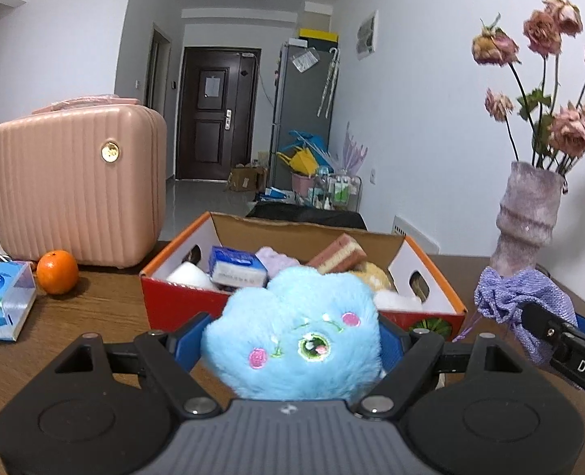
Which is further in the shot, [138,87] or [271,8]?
[271,8]

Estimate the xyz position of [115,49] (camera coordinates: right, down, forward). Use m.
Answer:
(-1.475, -1.587, 1.862)

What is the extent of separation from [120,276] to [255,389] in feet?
1.19

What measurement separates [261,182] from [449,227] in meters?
3.26

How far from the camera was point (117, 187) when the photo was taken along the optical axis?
344 mm

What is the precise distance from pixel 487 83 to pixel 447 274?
2.513 ft

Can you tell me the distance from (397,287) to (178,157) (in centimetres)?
458.1

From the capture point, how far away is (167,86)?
3472 millimetres

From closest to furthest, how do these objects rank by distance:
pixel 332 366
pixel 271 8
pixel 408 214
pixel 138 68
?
pixel 332 366 < pixel 408 214 < pixel 138 68 < pixel 271 8

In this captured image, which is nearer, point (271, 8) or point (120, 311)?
point (120, 311)

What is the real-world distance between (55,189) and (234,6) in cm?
434.8

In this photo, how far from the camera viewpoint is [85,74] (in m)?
1.88

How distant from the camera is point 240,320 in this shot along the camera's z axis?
119mm

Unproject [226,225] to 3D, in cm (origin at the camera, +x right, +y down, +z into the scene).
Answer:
(-10.6, -1.9, 47.8)

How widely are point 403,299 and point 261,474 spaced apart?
31.2cm

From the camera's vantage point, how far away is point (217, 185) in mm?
4296

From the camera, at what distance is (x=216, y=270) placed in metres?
0.28

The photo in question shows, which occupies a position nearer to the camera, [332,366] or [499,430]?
[499,430]

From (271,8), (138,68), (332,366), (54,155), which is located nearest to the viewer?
(332,366)

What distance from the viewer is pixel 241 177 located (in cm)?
403.1

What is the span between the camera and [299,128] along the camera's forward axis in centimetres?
281.6

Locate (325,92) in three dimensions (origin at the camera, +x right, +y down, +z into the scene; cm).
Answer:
(31.8, -141.1, 270.9)

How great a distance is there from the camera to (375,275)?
1.159 feet
